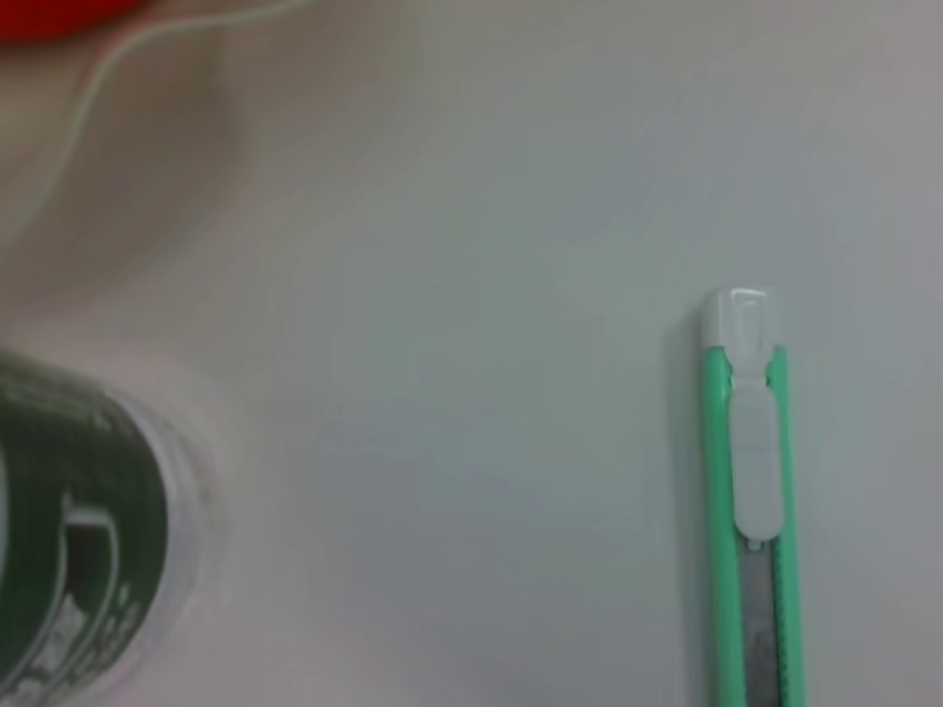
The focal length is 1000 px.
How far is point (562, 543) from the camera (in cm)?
19.4
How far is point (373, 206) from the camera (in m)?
0.207
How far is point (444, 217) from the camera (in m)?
0.206
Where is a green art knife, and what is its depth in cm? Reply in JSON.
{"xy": [761, 702], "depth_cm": 18.1}
